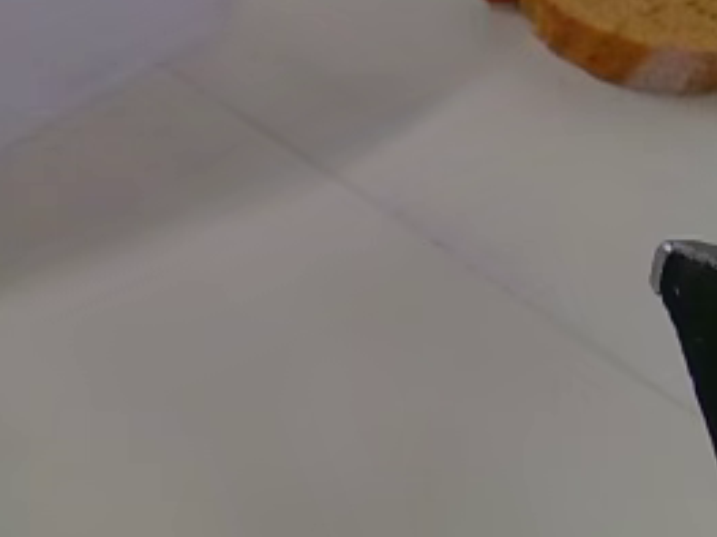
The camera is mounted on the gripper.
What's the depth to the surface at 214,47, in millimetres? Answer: Roughly 382 mm.
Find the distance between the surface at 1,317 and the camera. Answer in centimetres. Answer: About 28.4 cm.
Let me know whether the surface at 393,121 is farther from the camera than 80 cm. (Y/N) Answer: N
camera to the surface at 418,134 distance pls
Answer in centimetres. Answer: The camera is 36.2 cm from the surface at 418,134.
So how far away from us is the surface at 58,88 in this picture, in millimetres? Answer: About 336 mm.
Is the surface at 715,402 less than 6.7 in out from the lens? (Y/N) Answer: Y
